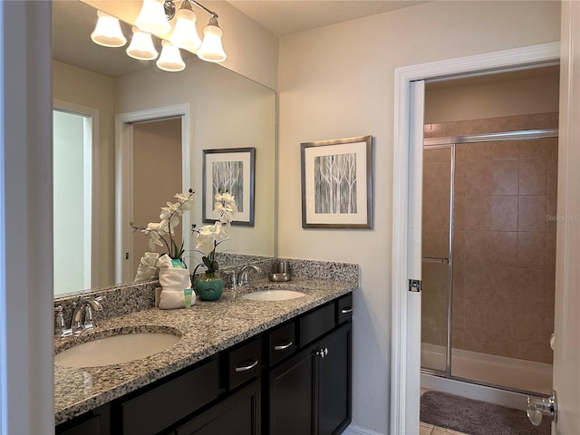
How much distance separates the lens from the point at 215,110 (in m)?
2.13

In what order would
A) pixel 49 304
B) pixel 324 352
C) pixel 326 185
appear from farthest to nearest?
pixel 326 185 → pixel 324 352 → pixel 49 304

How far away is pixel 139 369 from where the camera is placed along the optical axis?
1027 millimetres

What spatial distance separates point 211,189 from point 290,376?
40.4 inches

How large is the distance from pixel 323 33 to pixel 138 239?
1.66 m

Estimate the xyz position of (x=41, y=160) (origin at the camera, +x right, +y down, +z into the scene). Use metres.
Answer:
(-0.26, -0.06, 0.41)

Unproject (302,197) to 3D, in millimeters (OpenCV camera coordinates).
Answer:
(78, -130, 2492)

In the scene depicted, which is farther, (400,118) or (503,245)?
(503,245)

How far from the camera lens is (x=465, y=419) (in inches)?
100

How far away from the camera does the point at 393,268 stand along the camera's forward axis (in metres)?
2.18

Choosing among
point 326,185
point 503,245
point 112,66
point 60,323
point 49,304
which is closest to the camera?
point 49,304

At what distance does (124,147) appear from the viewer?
165cm

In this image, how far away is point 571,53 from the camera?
0.71 m

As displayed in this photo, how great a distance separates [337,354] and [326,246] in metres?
0.64

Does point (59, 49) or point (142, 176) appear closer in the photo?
point (59, 49)

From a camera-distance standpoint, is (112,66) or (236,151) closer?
(112,66)

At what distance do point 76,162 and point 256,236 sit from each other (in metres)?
1.19

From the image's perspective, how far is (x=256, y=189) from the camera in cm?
245

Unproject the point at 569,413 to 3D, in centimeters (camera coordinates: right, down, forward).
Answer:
(47, 33, 66)

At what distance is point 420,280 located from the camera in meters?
2.16

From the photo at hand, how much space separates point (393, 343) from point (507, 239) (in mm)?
1835

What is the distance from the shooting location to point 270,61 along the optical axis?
8.23 feet

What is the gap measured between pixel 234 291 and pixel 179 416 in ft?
3.25
